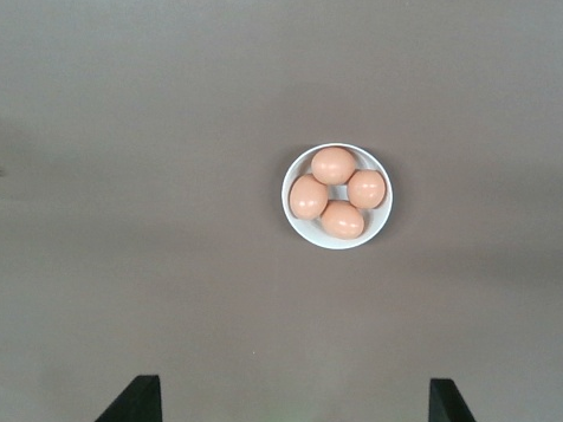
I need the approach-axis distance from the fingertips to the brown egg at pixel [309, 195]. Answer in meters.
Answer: About 0.337 m, forward only.
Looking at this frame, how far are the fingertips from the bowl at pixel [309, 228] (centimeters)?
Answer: 35.8 cm.
